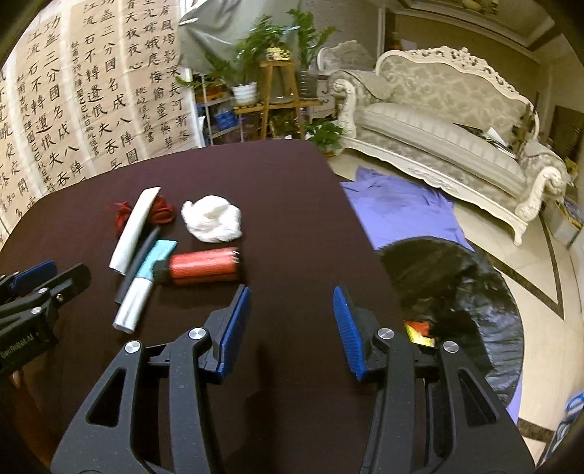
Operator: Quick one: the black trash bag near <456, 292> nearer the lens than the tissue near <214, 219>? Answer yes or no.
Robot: no
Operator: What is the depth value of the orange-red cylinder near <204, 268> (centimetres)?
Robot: 14.5 cm
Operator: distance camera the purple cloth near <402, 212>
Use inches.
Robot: 46.8 in
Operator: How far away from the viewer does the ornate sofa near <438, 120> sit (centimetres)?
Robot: 113.3 cm
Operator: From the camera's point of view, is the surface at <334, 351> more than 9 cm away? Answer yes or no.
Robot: yes
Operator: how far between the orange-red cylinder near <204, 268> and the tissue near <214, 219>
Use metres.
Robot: 0.046 m
